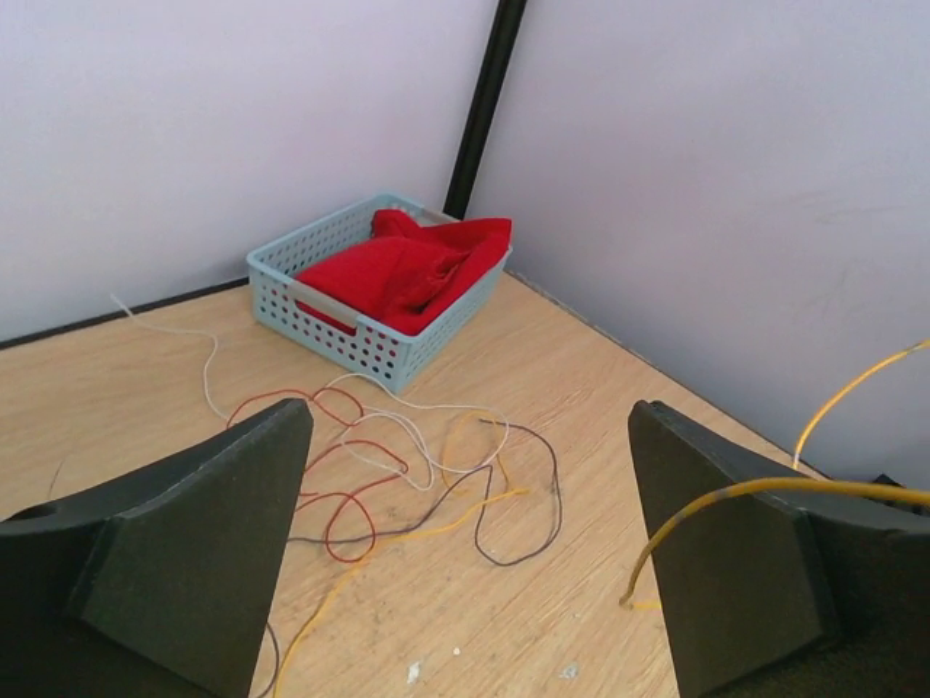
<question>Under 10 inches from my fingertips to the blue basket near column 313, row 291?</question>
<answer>no</answer>
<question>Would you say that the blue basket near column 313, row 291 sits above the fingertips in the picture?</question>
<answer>yes</answer>
